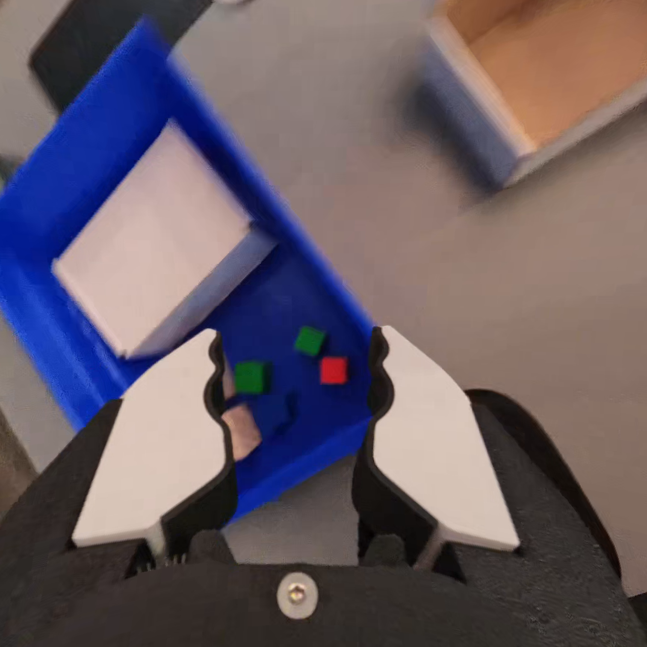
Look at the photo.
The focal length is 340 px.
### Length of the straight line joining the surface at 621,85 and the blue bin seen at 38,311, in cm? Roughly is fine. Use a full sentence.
Between the surface at 621,85 and the blue bin seen at 38,311, the distance is 45 cm.

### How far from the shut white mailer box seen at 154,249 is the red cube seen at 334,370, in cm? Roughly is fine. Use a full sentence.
A string stretched from the red cube seen at 334,370 to the shut white mailer box seen at 154,249 would measure 17 cm.

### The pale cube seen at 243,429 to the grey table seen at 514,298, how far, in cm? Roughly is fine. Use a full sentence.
A straight line from the pale cube seen at 243,429 to the grey table seen at 514,298 would be 24 cm long.

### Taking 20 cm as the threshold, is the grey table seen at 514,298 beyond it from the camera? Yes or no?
yes

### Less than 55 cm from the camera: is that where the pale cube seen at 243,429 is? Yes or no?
yes

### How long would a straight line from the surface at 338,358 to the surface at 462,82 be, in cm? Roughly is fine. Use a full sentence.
Taking depth into account, the surface at 338,358 and the surface at 462,82 are 20 cm apart.

